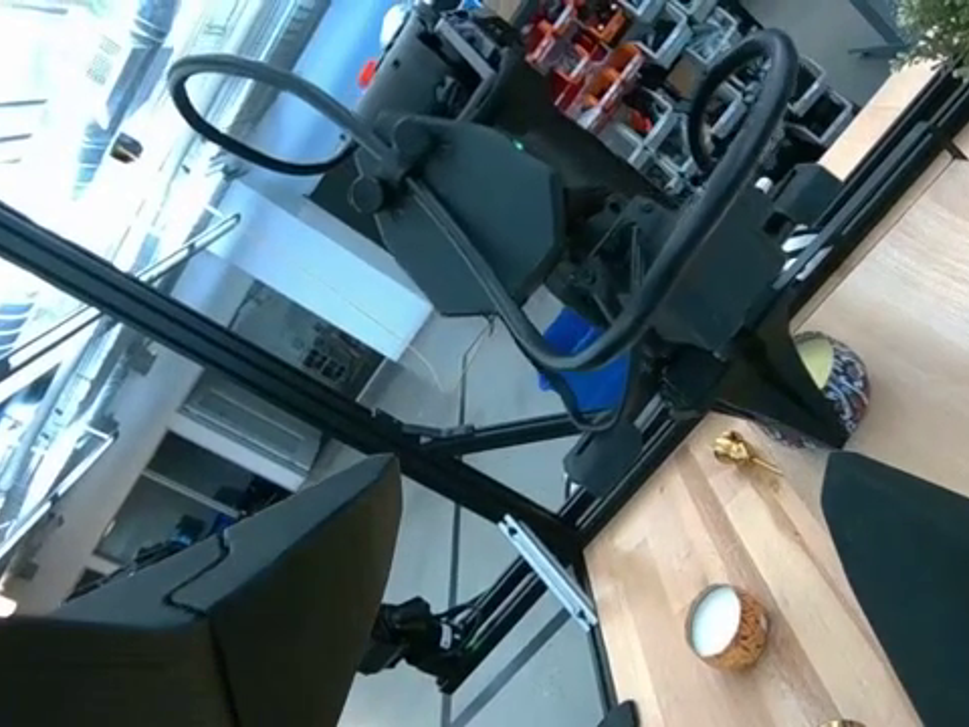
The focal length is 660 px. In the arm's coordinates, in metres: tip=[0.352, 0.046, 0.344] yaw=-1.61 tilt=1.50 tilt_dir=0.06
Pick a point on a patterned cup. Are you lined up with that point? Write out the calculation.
Patterned cup: at (725, 627)
Spot straight below the gripper: right of the image
Error right in the image ≈ -0.202 m
Error up in the image ≈ 0.256 m
Image right, in the arm's axes = (cos(yaw), sin(yaw)) = (cos(-1.61), sin(-1.61)) = (-0.039, -0.999)
Image up, in the arm's axes = (-sin(yaw), cos(yaw)) = (0.999, -0.039)
Move = error right * image right + error up * image up = -0.202 * (-0.039, -0.999) + 0.256 * (0.999, -0.039) = (0.264, 0.192) m
New position = tip + move = (0.352, 0.046) + (0.264, 0.192) = (0.616, 0.238) m
Distance to move = sqrt(0.264^2 + 0.192^2) = 0.326 m
Lined up (within 0.02 m)? 0.326 >= 0.02, so no
